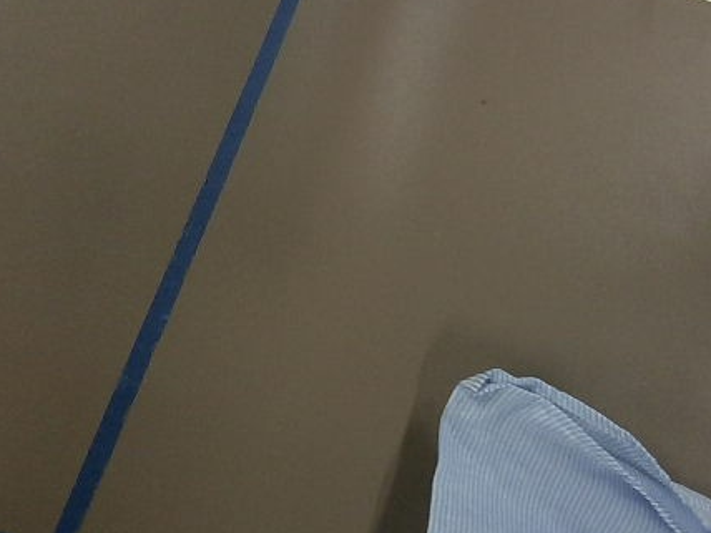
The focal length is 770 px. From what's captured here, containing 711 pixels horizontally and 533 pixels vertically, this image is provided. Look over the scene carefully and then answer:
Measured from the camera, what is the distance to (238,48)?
0.419 meters

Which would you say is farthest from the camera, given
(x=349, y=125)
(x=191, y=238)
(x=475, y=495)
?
(x=349, y=125)

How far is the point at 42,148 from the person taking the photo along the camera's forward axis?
39.2cm

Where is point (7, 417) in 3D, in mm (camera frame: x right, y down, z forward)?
(-155, 67, 351)

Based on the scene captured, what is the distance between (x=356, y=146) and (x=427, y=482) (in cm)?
17.4

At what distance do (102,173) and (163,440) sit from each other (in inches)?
5.36

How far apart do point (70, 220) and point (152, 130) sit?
0.061 metres

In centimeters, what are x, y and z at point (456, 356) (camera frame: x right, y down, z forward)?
(4.9, 4.4, 37.5)

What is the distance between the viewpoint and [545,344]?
1.248ft

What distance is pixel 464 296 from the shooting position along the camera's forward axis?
1.263 ft

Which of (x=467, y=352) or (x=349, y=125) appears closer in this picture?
(x=467, y=352)

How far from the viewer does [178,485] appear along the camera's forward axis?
34.8 cm

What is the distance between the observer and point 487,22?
43.7 centimetres

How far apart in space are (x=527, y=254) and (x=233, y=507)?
0.619ft

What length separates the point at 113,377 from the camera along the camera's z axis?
36.0 centimetres

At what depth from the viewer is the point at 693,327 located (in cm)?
38.9

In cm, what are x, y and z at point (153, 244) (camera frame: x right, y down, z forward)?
(-9.8, -1.0, 38.1)

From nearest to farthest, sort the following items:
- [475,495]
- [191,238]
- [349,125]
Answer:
[475,495] < [191,238] < [349,125]

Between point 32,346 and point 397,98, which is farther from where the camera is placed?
point 397,98

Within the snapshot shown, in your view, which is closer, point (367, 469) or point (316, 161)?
point (367, 469)

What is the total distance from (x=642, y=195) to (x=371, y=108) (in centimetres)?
15.3

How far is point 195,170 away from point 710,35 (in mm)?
307

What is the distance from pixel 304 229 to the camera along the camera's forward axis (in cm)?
38.9
